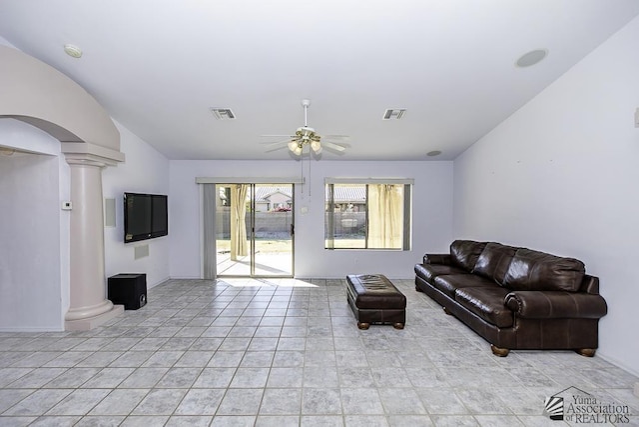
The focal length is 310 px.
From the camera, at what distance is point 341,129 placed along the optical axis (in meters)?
4.90

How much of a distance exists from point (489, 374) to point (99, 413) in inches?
127

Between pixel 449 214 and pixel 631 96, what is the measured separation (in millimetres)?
3994

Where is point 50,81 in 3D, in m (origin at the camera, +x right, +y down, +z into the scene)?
(-2.81, -1.38, 3.21)

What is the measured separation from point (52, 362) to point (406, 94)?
4.85 m

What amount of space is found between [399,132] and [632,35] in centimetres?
276

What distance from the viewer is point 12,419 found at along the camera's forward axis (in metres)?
2.20

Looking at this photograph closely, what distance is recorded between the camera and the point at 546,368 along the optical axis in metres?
2.89

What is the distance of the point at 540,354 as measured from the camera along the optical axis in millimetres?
3160

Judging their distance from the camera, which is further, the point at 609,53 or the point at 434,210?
the point at 434,210

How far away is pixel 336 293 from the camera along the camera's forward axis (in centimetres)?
549

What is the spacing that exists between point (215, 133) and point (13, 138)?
2.45 meters

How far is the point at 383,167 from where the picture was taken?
655cm

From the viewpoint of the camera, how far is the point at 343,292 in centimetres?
555

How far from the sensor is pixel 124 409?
231 centimetres

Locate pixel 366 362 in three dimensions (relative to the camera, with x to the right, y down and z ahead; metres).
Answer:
(0.47, 1.46, 3.01)

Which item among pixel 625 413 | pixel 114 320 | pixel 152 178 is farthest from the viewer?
pixel 152 178

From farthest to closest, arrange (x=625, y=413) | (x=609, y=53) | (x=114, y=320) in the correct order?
(x=114, y=320) → (x=609, y=53) → (x=625, y=413)

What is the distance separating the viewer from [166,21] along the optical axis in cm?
274

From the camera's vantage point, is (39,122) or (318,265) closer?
(39,122)

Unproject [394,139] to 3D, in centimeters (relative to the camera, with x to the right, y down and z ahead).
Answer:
(131, -129, 534)

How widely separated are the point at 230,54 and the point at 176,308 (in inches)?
143

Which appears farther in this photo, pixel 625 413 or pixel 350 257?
pixel 350 257
